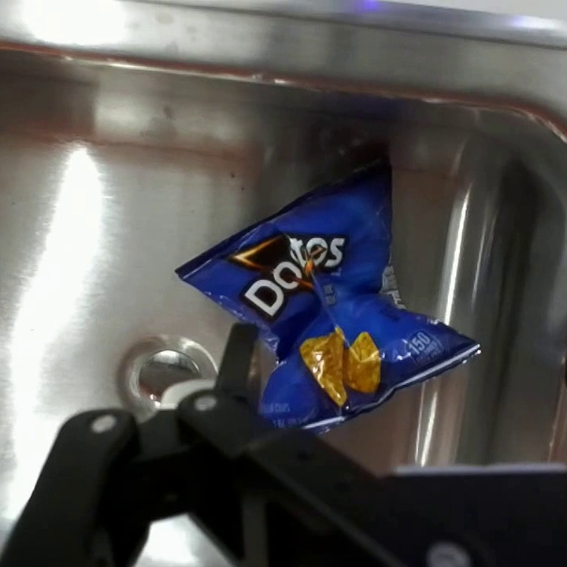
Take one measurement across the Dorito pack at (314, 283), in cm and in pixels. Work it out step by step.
True size ≈ 11.8 cm
Edge pixels: (278, 212), (378, 406)
Apparent size = sqrt((378 - 278)^2 + (406 - 212)^2) = 218 px
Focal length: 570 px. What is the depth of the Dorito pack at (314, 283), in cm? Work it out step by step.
Depth = focal length * true size / apparent size = 570 * 11.8 / 218 = 30.9 cm
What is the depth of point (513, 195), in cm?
31.1
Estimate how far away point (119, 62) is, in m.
0.243
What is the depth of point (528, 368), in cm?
29.7
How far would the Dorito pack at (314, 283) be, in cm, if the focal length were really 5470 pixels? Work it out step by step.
Depth = focal length * true size / apparent size = 5470 * 11.8 / 218 = 296.1 cm
